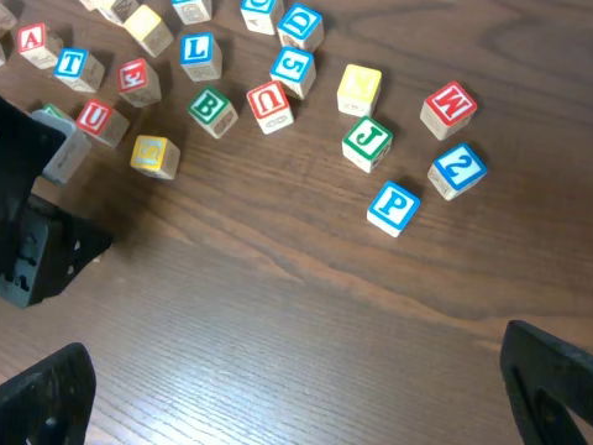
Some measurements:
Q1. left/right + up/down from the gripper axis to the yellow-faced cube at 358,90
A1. Right 6.0cm / up 3.1cm

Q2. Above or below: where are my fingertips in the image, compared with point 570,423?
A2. Above

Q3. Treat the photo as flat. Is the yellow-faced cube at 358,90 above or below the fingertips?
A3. Above

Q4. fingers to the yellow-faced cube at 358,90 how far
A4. Roughly 28.5cm

